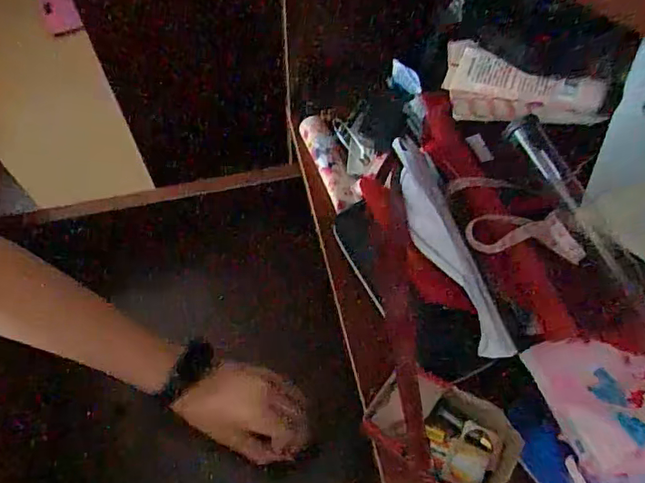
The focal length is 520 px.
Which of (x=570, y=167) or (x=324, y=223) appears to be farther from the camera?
(x=324, y=223)

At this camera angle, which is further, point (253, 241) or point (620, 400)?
point (253, 241)

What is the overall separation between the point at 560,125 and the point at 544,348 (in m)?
0.15

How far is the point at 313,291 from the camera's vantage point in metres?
0.53

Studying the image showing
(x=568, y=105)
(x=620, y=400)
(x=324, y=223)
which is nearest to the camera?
(x=620, y=400)

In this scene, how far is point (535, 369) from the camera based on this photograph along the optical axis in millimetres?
350

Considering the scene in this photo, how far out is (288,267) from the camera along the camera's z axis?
1.772 ft

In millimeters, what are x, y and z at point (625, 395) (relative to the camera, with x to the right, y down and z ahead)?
(186, 95, 320)

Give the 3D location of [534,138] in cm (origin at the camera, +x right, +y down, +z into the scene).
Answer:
(14.1, -6.9, 34.6)

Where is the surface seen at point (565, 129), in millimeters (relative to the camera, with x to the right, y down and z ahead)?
(165, -76, 353)

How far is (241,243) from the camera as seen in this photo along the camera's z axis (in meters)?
0.55

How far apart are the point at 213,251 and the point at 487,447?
325 millimetres

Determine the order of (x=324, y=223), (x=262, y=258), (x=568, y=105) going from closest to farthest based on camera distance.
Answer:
(x=568, y=105) → (x=324, y=223) → (x=262, y=258)

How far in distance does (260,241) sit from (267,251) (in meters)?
0.01

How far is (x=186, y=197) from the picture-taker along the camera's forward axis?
1.833ft

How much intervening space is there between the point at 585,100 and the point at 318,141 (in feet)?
0.74

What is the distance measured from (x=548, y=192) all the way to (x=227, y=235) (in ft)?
1.08

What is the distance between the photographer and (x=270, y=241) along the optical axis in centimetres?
54.6

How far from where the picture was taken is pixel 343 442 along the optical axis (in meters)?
0.44

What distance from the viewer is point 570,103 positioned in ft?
1.16

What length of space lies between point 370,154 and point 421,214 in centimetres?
14.5

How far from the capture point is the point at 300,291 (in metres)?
0.53

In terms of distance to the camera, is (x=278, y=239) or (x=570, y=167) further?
(x=278, y=239)
